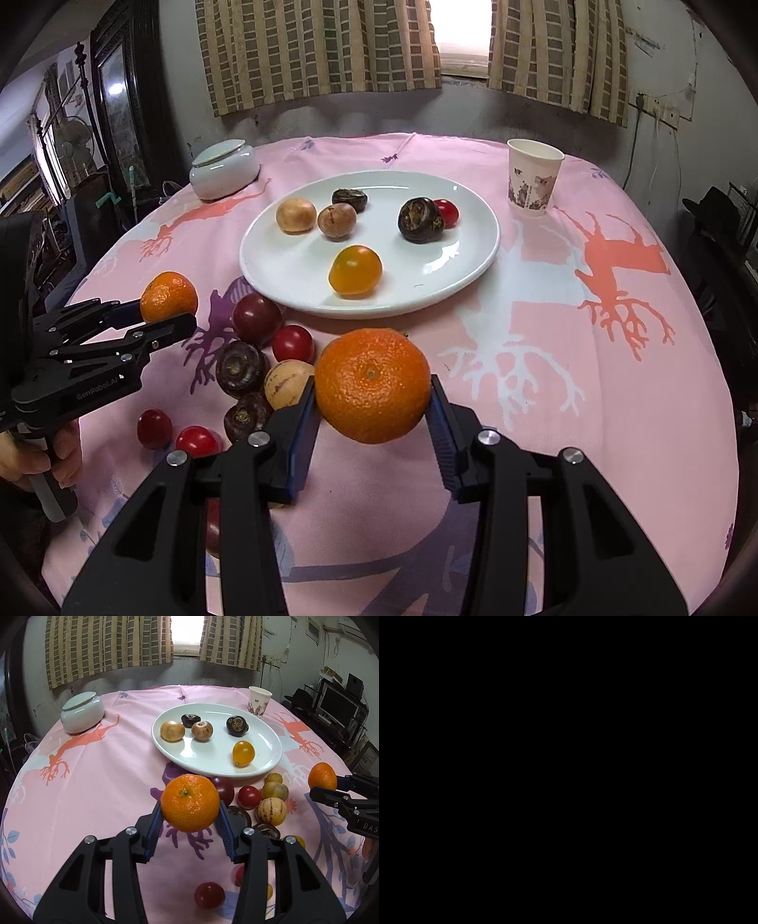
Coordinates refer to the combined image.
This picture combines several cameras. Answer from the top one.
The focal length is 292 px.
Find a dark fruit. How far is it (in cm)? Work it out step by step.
Location: (420, 221)
Opposite edges: (398, 228), (441, 213)
Apparent size = √((441 - 398)² + (228 - 213)²) = 46 px
True size ≈ 4.4 cm
Distance from the camera = focal length · true size / apparent size = 292 · 4.4 / 46 = 27.9 cm
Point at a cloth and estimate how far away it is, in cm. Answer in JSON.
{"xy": [569, 379], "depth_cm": 16.8}
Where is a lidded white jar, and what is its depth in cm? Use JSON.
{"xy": [225, 169], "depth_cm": 41.0}
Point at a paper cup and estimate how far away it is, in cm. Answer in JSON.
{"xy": [534, 176], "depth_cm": 26.9}
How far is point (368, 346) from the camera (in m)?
0.11
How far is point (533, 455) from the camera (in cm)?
6.9
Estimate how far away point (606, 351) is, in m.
0.17
